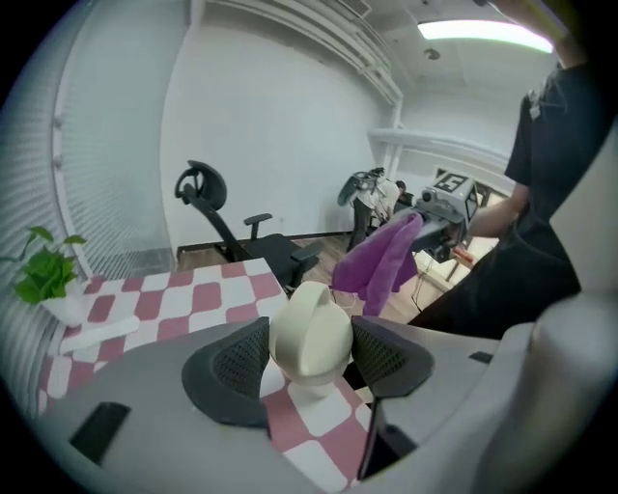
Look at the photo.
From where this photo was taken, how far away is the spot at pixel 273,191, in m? 1.682
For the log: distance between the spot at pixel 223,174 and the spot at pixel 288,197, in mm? 828
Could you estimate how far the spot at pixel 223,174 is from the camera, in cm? 126.0
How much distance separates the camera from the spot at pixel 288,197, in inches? 72.3
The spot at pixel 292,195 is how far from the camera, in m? 1.854
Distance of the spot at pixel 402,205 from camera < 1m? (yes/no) No.
